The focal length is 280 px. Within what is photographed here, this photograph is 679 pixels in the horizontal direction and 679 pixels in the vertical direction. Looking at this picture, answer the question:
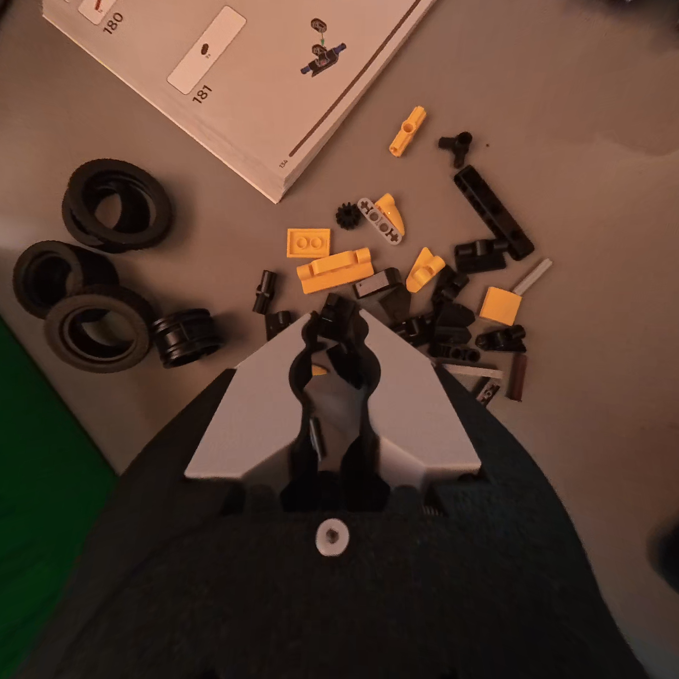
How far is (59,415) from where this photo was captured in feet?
0.542

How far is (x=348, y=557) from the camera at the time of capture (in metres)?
0.048

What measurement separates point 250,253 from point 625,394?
0.211 metres

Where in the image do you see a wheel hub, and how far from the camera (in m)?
(187, 336), 0.138 m

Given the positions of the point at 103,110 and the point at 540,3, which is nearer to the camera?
the point at 540,3

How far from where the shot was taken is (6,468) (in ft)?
0.413

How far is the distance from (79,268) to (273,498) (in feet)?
0.545

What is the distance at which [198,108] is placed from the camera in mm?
158

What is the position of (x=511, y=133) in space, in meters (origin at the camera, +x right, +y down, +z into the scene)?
(0.090, -0.107, 0.149)

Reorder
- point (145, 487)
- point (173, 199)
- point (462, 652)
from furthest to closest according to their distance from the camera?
point (173, 199) > point (145, 487) > point (462, 652)

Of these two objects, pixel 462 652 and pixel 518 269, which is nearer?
pixel 462 652

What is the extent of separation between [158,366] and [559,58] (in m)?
0.273

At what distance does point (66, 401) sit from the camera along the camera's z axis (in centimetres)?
17.3

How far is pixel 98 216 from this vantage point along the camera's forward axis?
171 millimetres

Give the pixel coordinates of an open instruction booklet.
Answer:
[238, 73]

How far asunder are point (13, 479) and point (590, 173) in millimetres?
309

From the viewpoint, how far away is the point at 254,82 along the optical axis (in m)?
0.156

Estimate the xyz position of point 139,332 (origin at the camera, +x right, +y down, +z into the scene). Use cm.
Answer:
(-10.1, -0.3, 14.4)

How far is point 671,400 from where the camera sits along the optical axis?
0.142 meters
